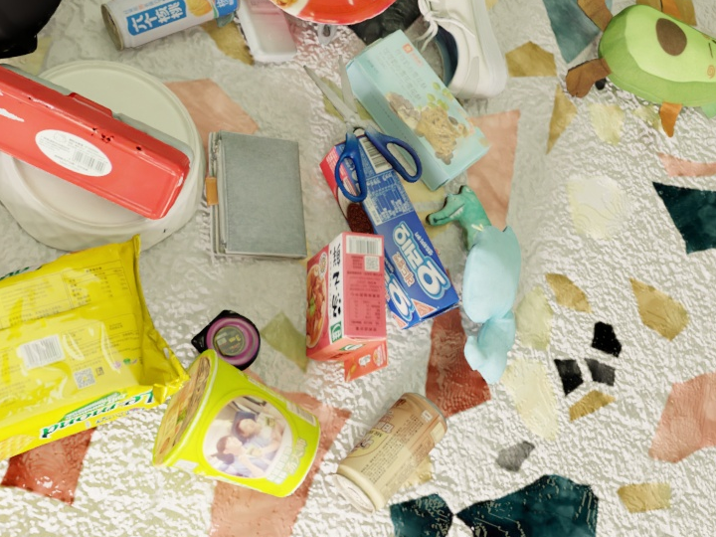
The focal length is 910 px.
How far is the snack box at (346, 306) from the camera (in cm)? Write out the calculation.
Edge pixels: (347, 231), (346, 380)
Actual span ≈ 14.5 cm
Span in the image = √((347 - 346)² + (380 - 231)²) = 149 px
Depth = focal length · actual span / span in the image = 910 · 14.5 / 149 = 88.6 cm
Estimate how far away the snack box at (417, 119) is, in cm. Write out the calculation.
Edge pixels: (365, 48), (464, 172)
Actual span ≈ 17.9 cm
Span in the image = √((464 - 365)² + (172 - 48)²) = 159 px
Depth = focal length · actual span / span in the image = 910 · 17.9 / 159 = 102.4 cm
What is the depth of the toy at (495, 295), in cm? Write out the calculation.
Edge pixels: (497, 228), (485, 381)
Actual span ≈ 16.3 cm
Span in the image = √((497 - 485)² + (381 - 228)²) = 153 px
Depth = focal length · actual span / span in the image = 910 · 16.3 / 153 = 96.9 cm
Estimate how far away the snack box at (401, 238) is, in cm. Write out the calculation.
Edge pixels: (353, 131), (441, 314)
Actual span ≈ 21.4 cm
Span in the image = √((441 - 353)² + (314 - 131)²) = 203 px
Depth = focal length · actual span / span in the image = 910 · 21.4 / 203 = 95.9 cm
